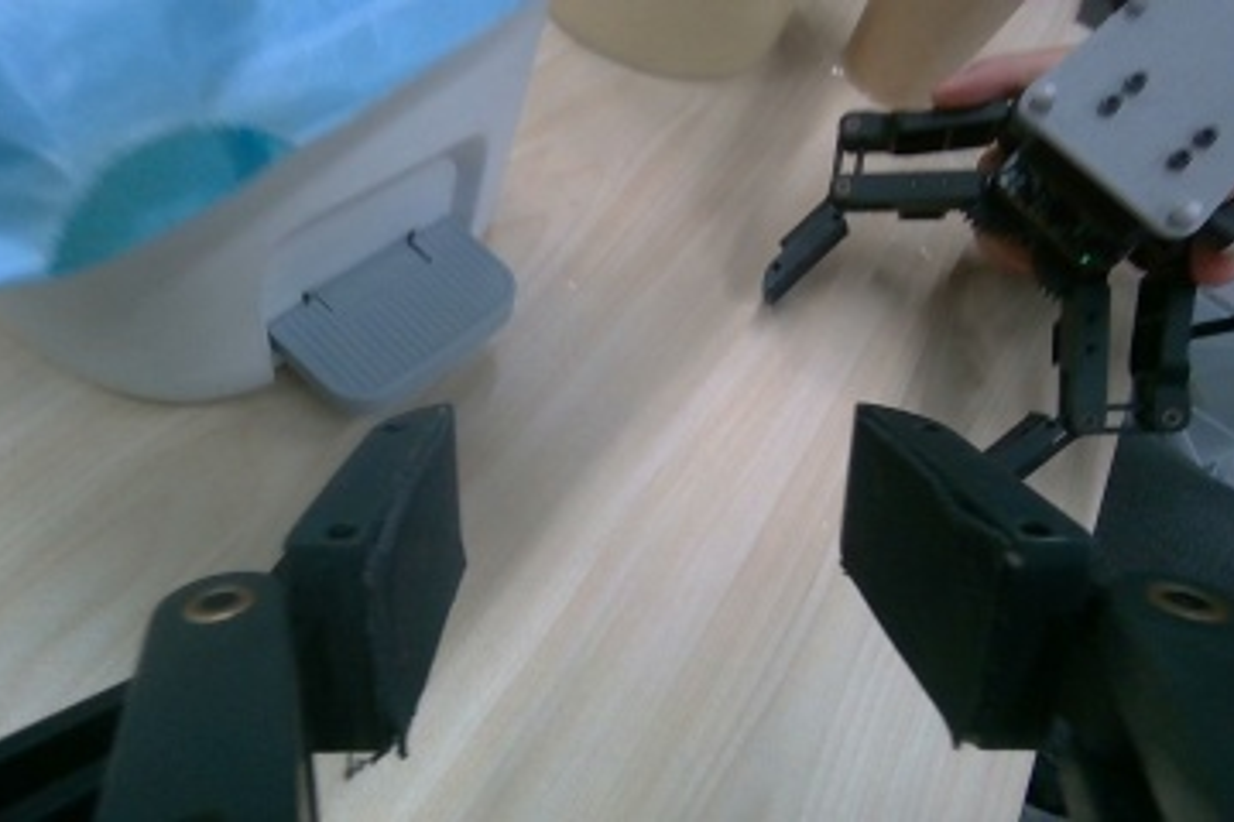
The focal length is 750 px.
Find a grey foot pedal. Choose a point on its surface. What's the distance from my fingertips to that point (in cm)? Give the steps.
Where the fingertips would meet: pixel (646, 460), depth ≈ 11.4 cm
Grey foot pedal: pixel (382, 330), depth ≈ 21.2 cm
Forward = object depth - fingertip depth = 21.2 - 11.4 = 9.8 cm
Right of the fingertips ≈ -6.7 cm
Down from the fingertips ≈ -3.1 cm
Distance = sqrt(forward^2 + right^2 + down^2) = sqrt(9.8^2 + (-6.7)^2 + (-3.1)^2) = 12.3 cm
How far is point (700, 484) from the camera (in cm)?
25.0
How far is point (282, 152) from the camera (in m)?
0.081
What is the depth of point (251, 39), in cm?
7.6
